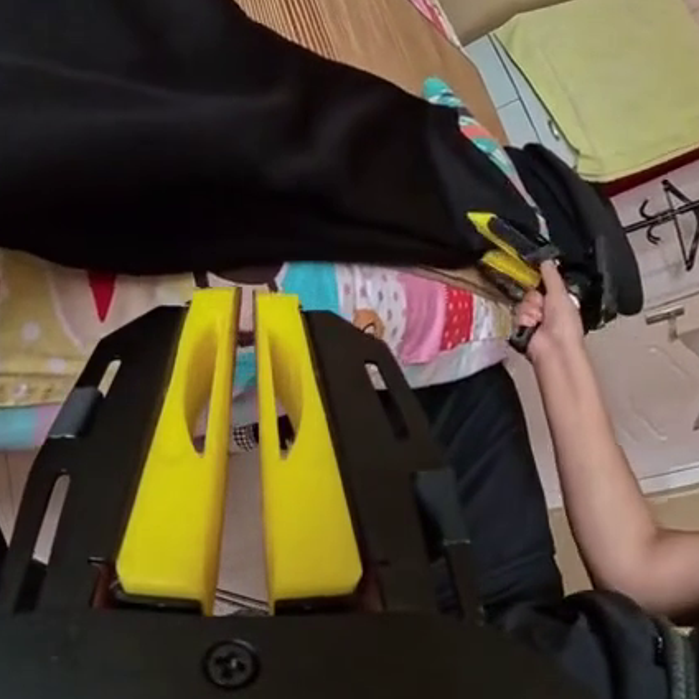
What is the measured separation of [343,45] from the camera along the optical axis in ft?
1.758

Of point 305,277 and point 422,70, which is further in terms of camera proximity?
point 422,70

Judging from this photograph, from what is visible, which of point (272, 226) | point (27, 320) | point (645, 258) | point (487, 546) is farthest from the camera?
point (645, 258)

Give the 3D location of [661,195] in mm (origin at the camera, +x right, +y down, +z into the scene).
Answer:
(1686, -746, 2115)

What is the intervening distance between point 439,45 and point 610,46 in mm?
1648

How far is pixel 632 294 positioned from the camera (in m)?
0.899

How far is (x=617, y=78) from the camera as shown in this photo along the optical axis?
1.959m

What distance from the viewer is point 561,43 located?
2.040m

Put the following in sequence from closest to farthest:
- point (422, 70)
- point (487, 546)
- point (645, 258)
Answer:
point (487, 546) → point (422, 70) → point (645, 258)

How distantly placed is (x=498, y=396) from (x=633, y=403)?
2078 mm

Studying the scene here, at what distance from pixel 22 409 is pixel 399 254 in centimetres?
32.5

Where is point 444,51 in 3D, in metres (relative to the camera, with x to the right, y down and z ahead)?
(0.282, -0.765, 1.070)

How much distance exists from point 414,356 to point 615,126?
2253 mm

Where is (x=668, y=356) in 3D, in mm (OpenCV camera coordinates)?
(1687, 73, 2185)

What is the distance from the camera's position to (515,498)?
0.567 metres

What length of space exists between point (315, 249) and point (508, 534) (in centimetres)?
41.7

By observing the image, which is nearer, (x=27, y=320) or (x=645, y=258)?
(x=27, y=320)

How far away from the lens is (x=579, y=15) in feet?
6.539

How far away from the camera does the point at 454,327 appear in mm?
553

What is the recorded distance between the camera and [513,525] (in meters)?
0.537

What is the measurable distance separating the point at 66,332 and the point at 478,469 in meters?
0.523

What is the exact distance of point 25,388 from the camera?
173 millimetres

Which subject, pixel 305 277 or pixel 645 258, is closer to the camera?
pixel 305 277
